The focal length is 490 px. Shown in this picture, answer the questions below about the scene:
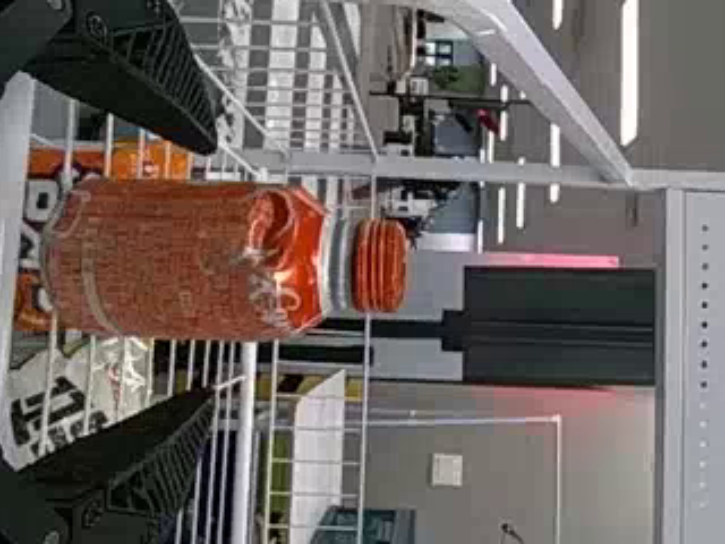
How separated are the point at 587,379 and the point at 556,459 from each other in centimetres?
74.0

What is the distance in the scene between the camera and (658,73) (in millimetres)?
3300

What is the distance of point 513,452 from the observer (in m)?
1.928

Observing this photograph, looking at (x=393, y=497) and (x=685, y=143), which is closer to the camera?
(x=393, y=497)

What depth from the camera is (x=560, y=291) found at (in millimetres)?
1315

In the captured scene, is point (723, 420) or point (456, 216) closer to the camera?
point (723, 420)

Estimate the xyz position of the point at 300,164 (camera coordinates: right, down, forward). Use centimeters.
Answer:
(-5.2, -9.2, 42.3)

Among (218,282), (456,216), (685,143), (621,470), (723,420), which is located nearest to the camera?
(218,282)

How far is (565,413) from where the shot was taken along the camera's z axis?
1917 millimetres

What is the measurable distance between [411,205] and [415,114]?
5.151 feet

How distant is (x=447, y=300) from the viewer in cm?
212.3

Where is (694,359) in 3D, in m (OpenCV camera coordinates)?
(0.268, 0.071, 0.371)

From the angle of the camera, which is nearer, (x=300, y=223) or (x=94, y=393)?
(x=300, y=223)

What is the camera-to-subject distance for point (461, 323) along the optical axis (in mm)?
1265

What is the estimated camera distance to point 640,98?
139.00 inches

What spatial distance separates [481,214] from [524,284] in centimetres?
754.2

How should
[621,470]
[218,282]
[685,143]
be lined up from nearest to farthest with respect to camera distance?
[218,282] → [621,470] → [685,143]

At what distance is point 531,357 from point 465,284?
0.886ft

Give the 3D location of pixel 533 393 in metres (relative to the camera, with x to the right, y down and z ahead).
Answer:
(0.699, 0.494, 1.943)

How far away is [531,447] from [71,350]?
1878 mm

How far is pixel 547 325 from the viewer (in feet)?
4.285

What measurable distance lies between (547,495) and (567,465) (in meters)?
0.142

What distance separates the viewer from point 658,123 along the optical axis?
3256mm
